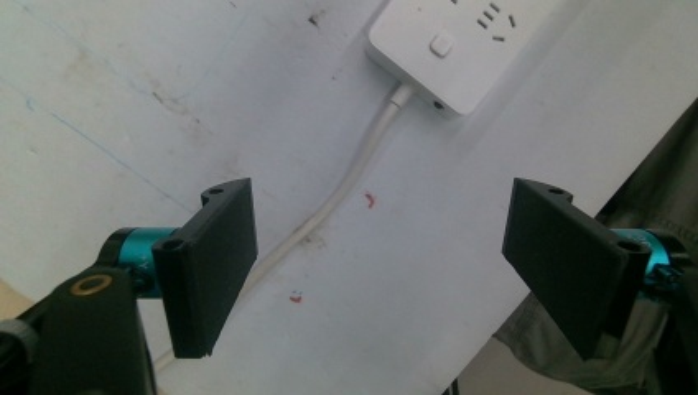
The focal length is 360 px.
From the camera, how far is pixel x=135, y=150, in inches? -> 10.4
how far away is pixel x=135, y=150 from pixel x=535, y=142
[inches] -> 11.7
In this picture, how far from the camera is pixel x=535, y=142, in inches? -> 10.5
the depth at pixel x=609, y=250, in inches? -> 2.8
